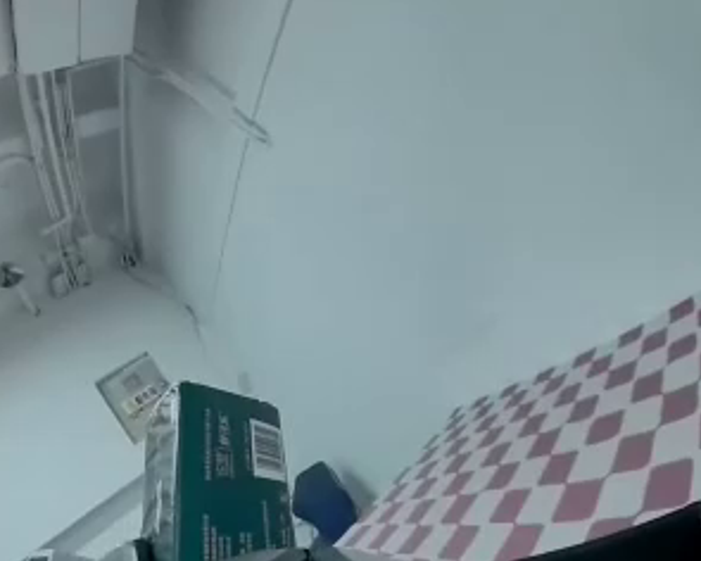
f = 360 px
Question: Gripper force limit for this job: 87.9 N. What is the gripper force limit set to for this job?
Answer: The gripper force limit is set to 87.9 N.

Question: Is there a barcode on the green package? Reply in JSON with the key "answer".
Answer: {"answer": "yes"}

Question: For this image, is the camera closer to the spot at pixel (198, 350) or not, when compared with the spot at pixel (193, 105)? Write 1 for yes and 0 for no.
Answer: 0

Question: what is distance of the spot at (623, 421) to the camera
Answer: 0.51 meters

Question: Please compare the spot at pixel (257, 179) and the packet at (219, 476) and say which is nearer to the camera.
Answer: The packet at (219, 476)

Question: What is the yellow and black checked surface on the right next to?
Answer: It's pink and white, not yellow and black; it's next to a plain pale wall.

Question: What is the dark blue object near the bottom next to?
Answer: The dark blue object is next to the green package, on its right.

